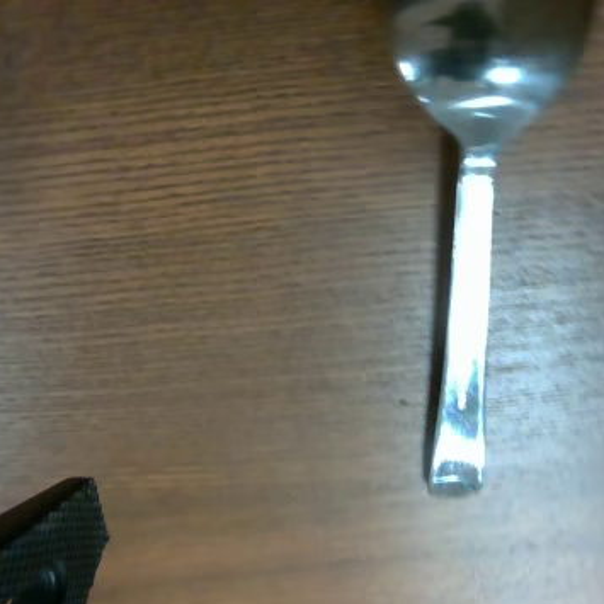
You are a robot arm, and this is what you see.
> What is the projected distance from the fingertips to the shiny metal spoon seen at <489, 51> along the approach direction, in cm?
4.7 cm more.
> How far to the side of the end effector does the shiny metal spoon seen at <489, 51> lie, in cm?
Something like 2.5 cm to the right.
